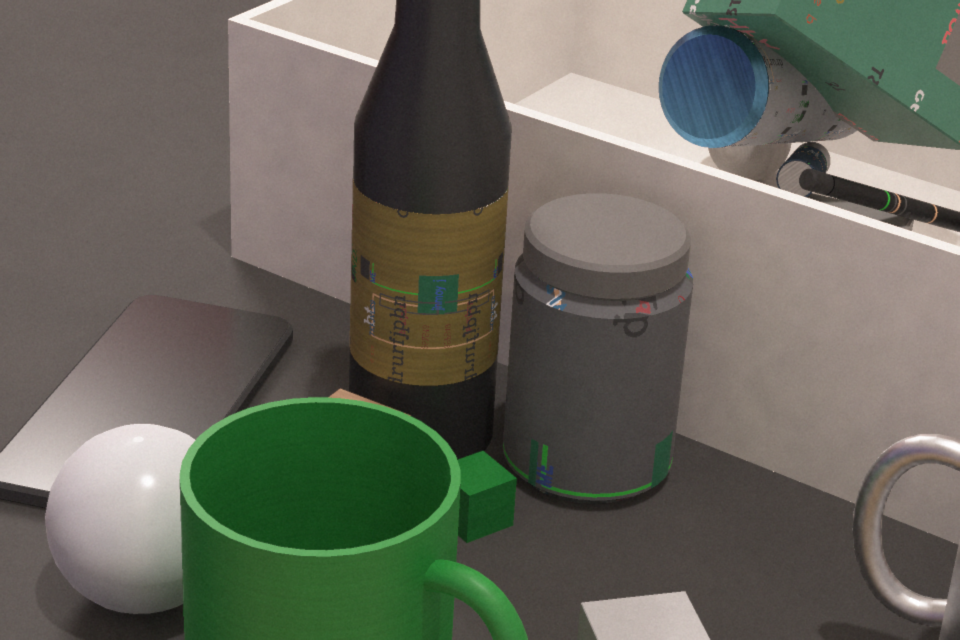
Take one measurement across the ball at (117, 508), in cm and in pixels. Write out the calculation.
Physical size ≈ 6.3 cm
Edge pixels: (110, 609), (123, 426)
Apparent size = sqrt((123 - 110)^2 + (609 - 426)^2) = 183 px
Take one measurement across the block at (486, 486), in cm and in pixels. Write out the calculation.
Physical size ≈ 3.1 cm
Edge pixels: (486, 454), (487, 534)
Apparent size = sqrt((487 - 486)^2 + (534 - 454)^2) = 80 px
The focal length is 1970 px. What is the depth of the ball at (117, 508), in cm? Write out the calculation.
Distance from the camera = focal length * physical size / apparent size = 1970 * 6.3 / 183 = 67.8 cm
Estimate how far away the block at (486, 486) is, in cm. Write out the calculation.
Distance from the camera = focal length * physical size / apparent size = 1970 * 3.1 / 80 = 76.3 cm
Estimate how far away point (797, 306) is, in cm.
76.5
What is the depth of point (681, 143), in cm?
107.0
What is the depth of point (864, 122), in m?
0.903
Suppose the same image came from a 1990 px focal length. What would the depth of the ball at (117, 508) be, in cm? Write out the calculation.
Distance from the camera = focal length * physical size / apparent size = 1990 * 6.3 / 183 = 68.5 cm
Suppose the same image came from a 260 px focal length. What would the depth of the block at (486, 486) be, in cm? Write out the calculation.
Distance from the camera = focal length * physical size / apparent size = 260 * 3.1 / 80 = 10.1 cm
